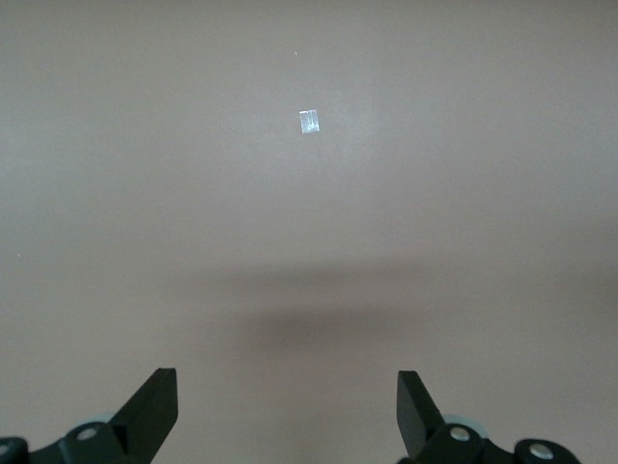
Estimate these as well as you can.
How far away from the viewer does the spot at (x=588, y=354) sit? 55.6 centimeters from the camera.
Distance of the spot at (x=184, y=241) from the lens? I'd say 55.2 centimeters.
depth from camera for the spot at (x=364, y=124) I'd estimate 52.3 centimeters.
